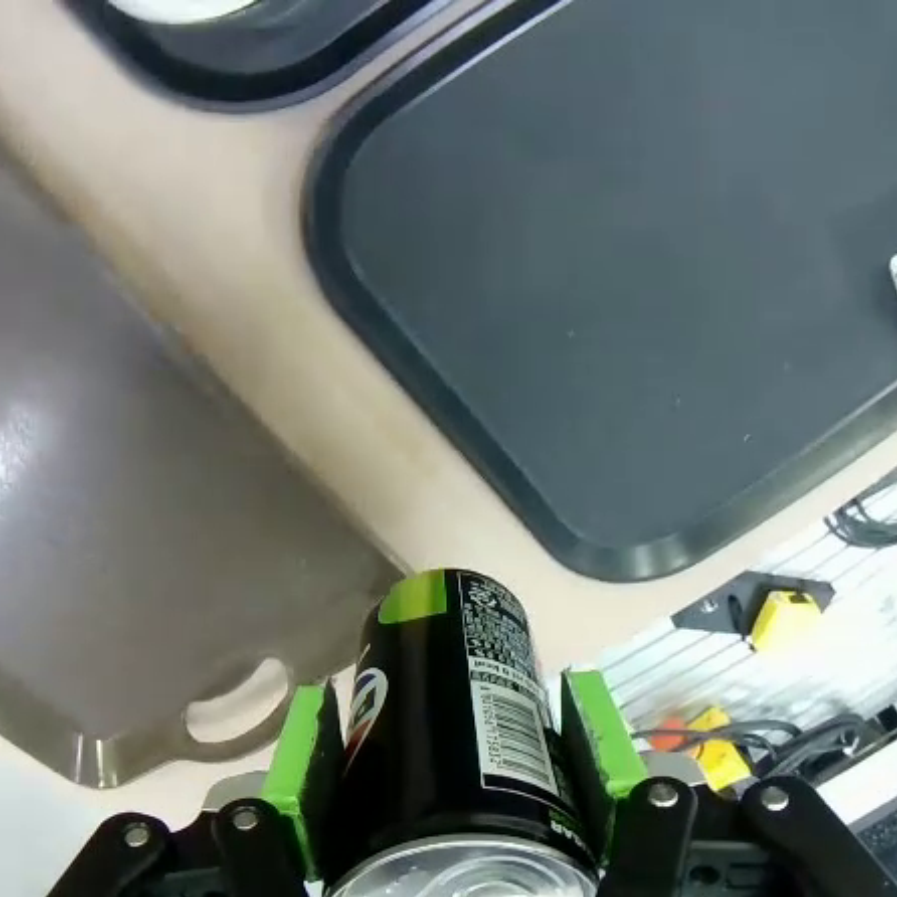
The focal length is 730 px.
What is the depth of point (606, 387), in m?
0.305
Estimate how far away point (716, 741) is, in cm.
64.7
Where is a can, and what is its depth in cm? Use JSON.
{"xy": [459, 855], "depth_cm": 10.8}
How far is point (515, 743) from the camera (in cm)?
13.6
